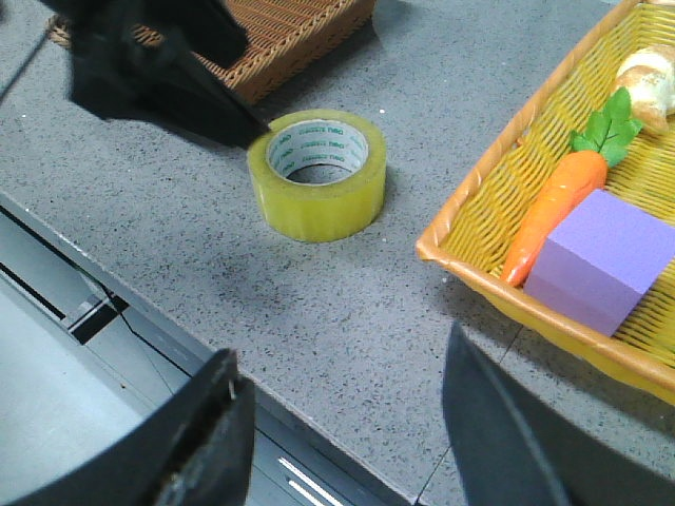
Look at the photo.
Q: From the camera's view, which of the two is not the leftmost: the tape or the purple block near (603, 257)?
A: The purple block
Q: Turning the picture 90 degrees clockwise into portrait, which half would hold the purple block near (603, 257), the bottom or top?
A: Bottom
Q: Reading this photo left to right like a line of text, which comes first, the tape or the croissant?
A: The tape
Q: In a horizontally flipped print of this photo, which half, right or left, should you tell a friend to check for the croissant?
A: Left
